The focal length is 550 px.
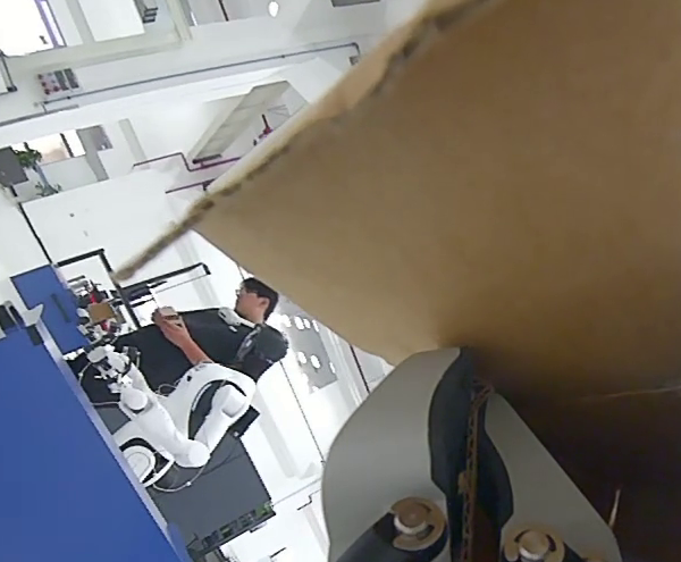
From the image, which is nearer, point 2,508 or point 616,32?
point 616,32

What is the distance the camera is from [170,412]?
2.423 m

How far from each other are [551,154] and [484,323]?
0.043m

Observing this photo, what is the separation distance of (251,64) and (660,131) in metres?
7.484

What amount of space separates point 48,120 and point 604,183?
7.199 m

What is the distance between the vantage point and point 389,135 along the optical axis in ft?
0.291

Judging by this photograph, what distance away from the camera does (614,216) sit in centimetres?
8.1

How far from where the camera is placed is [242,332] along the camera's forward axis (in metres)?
2.656

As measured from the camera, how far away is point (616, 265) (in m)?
0.087

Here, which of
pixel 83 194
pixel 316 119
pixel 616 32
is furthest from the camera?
pixel 83 194

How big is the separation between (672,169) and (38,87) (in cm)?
716.0

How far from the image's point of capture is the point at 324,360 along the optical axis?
7866 mm

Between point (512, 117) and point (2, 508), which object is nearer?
point (512, 117)

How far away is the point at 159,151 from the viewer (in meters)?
8.393

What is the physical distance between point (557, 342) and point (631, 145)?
4.6 centimetres

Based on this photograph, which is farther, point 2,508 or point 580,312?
point 2,508

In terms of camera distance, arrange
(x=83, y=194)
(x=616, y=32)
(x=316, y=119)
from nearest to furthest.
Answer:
1. (x=616, y=32)
2. (x=316, y=119)
3. (x=83, y=194)

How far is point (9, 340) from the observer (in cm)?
100.2

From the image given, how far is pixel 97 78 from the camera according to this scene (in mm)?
6553

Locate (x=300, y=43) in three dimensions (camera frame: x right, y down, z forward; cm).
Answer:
(-42.0, -273.0, 727.5)

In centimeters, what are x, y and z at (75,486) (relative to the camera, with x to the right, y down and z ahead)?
(-47.5, 36.5, 103.0)

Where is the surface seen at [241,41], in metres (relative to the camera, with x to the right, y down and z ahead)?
(-1.049, -2.617, 7.066)

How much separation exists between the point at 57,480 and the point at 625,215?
1142 mm
